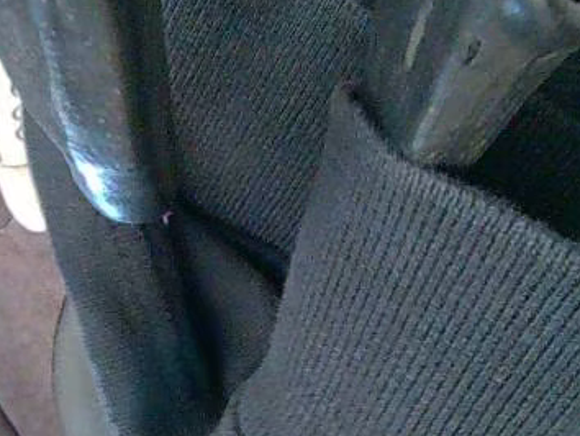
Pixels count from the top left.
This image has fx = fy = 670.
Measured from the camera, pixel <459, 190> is 0.07 m away.
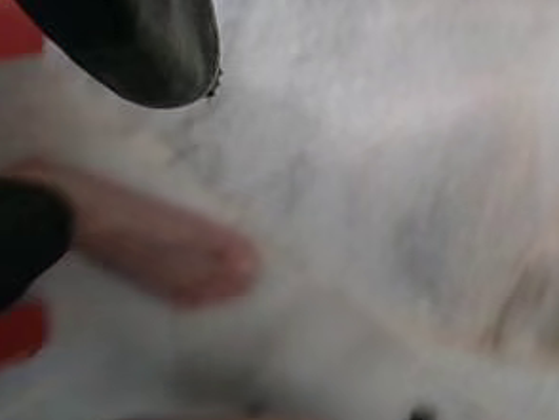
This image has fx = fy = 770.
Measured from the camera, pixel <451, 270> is 0.66 m away.
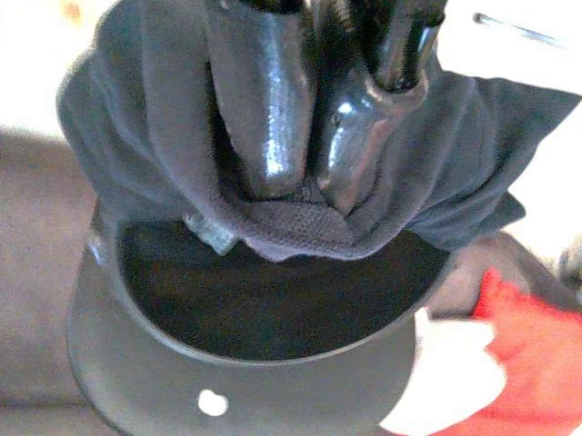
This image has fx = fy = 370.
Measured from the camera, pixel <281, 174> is 0.07 m away.
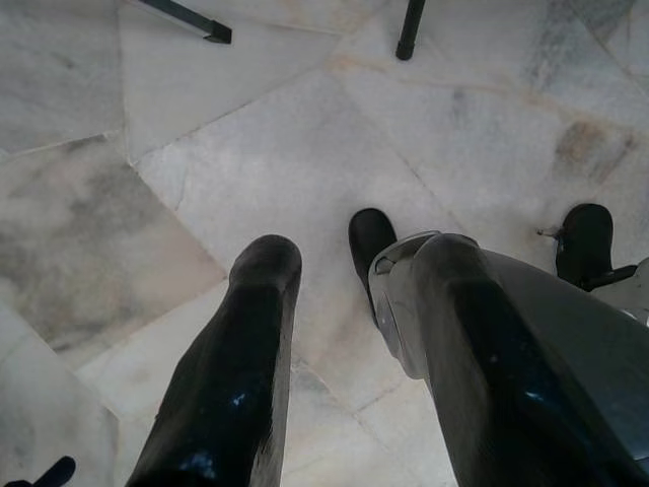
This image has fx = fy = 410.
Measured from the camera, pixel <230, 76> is 0.58 m away.
